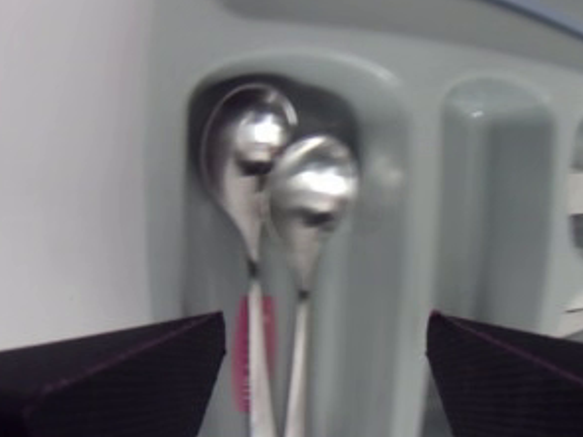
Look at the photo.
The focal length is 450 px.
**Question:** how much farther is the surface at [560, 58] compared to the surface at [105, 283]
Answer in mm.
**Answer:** 35

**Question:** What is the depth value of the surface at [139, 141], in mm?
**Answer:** 131

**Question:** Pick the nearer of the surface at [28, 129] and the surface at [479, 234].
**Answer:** surface at [28, 129]

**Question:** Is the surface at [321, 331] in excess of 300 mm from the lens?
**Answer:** Nope.

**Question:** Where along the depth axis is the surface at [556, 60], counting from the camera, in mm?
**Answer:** 169

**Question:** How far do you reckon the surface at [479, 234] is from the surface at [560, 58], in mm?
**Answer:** 99

